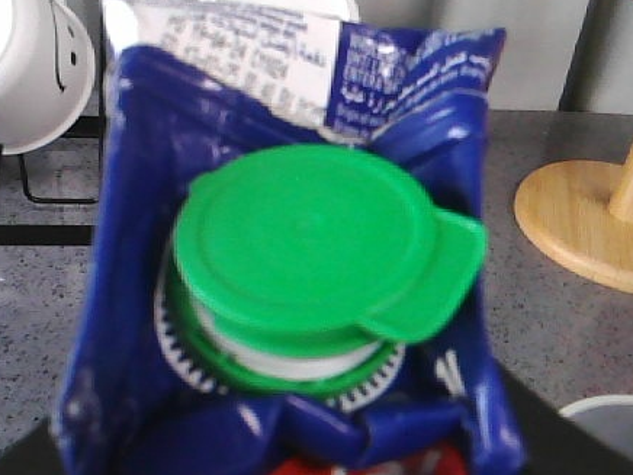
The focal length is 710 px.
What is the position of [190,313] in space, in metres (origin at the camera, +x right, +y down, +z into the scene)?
(-0.013, 0.008, 0.076)

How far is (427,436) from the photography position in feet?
0.257

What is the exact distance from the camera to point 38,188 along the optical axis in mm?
439

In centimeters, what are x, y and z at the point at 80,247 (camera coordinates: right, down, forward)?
(-13.3, 0.6, 40.4)

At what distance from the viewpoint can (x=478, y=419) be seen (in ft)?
0.253

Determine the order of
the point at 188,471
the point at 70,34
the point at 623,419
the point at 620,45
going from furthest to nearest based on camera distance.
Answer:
the point at 620,45, the point at 70,34, the point at 623,419, the point at 188,471

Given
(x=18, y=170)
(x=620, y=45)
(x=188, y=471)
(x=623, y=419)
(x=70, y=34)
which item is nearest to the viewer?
(x=188, y=471)

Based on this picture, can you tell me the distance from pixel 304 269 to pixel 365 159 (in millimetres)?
16

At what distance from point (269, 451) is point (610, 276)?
0.372 m

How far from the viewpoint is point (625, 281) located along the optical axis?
15.83 inches

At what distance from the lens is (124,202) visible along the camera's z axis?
0.074 metres

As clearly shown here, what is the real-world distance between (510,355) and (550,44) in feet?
0.961

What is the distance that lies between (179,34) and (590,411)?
0.197m

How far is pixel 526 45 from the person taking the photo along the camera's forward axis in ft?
1.817

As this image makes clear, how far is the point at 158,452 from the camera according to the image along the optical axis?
7.3 centimetres

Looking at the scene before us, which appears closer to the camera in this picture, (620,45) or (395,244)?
(395,244)

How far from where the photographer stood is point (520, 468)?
75mm

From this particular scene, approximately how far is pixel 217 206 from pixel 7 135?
287 mm

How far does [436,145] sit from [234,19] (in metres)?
0.030

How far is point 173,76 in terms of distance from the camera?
8.1cm

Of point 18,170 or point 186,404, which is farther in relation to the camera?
point 18,170

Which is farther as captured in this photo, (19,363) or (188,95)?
(19,363)

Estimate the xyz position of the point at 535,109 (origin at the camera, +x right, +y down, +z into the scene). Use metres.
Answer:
(0.181, -0.106, 0.586)
